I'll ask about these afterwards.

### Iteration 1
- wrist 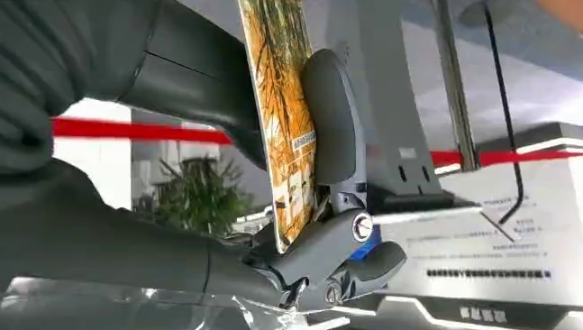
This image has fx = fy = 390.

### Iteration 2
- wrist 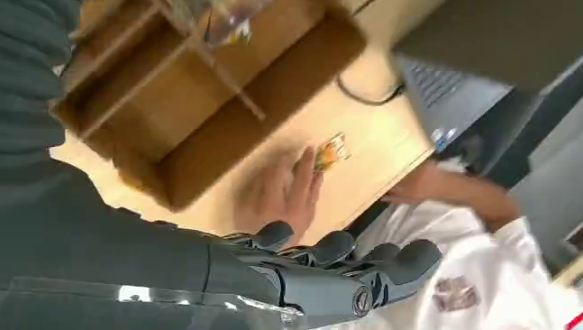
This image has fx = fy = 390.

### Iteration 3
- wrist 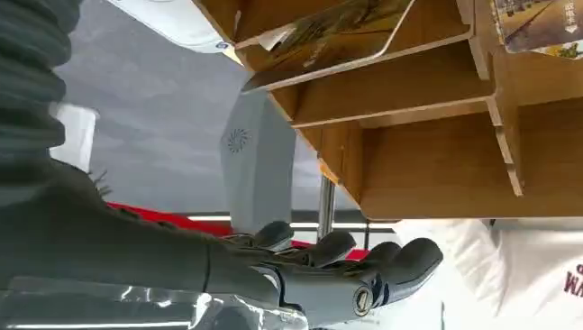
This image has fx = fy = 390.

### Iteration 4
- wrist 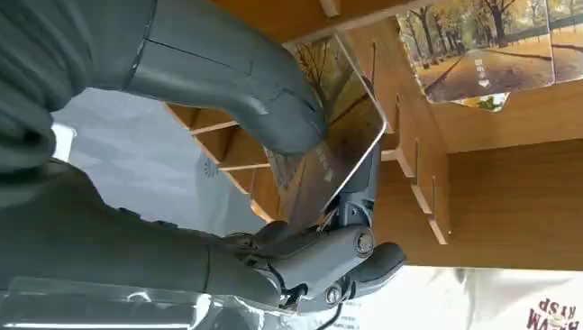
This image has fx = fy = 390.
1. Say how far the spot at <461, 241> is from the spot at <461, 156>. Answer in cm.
I get 6 cm.
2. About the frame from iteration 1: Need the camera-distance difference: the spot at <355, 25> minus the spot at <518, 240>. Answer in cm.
I'd say -335 cm.
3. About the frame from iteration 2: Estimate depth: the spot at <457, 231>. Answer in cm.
The depth is 77 cm.
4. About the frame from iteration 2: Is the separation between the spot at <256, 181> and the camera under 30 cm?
no
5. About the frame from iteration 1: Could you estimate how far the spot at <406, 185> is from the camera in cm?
That's 102 cm.
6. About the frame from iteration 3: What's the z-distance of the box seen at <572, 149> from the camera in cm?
Estimated at 21 cm.
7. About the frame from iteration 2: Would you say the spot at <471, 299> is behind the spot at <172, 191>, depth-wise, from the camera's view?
yes
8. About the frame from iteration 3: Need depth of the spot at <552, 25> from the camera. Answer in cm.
Close to 18 cm.
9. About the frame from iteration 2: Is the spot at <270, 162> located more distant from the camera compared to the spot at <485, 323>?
no
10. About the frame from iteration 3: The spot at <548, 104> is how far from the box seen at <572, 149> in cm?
3 cm or so.
